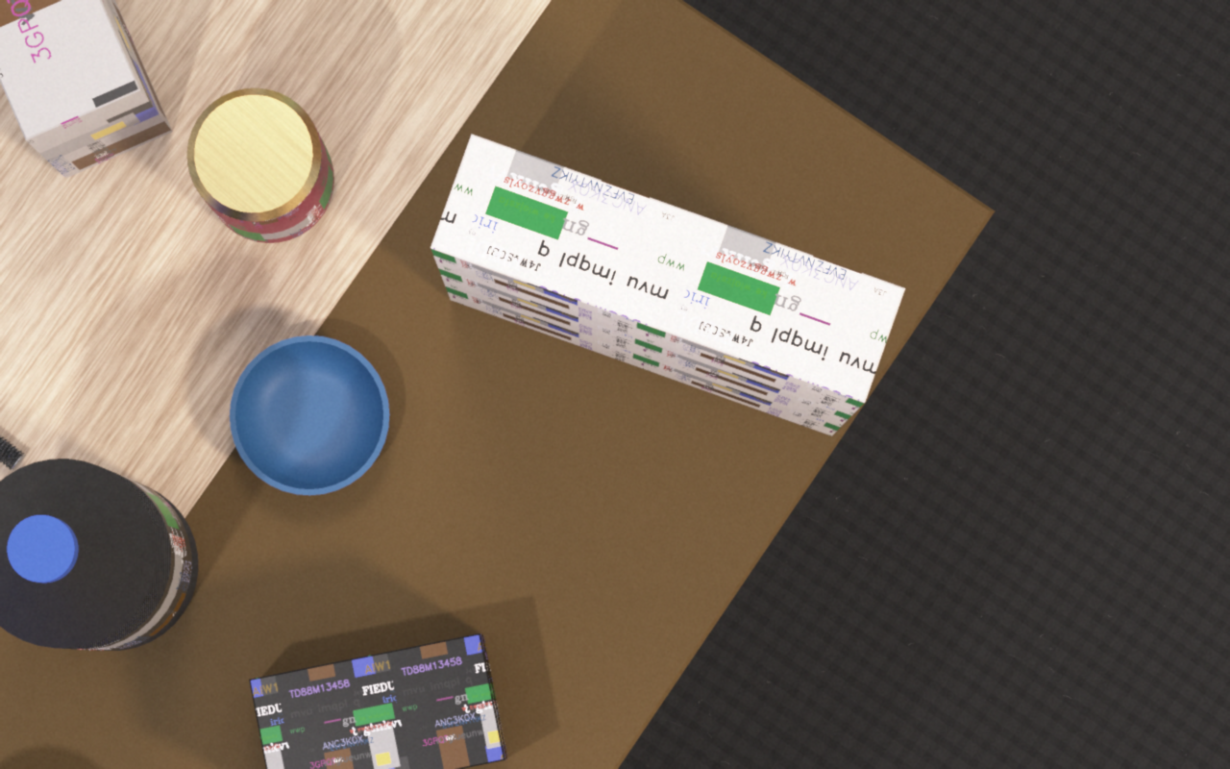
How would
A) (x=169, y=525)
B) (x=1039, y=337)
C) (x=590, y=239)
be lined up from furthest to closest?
(x=1039, y=337) → (x=169, y=525) → (x=590, y=239)

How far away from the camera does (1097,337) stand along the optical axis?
3.047 metres

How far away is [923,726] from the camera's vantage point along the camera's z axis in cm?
303.0

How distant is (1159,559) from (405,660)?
861 mm

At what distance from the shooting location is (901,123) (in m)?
3.055

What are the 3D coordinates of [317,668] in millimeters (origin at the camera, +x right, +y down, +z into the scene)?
(-148, 141, 2310)

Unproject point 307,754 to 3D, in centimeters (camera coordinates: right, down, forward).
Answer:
(-15.3, 18.4, 230.7)

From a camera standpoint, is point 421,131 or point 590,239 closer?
point 590,239

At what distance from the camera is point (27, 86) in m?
2.226

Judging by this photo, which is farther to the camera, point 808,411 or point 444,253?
point 808,411

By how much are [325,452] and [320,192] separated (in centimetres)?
14.4

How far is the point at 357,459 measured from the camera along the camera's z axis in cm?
237.5

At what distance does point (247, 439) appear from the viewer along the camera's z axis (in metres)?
2.373

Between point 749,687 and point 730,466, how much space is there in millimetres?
662

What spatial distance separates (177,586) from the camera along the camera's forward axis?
89.92 inches

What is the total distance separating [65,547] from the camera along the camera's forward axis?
6.801ft

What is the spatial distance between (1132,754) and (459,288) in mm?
895
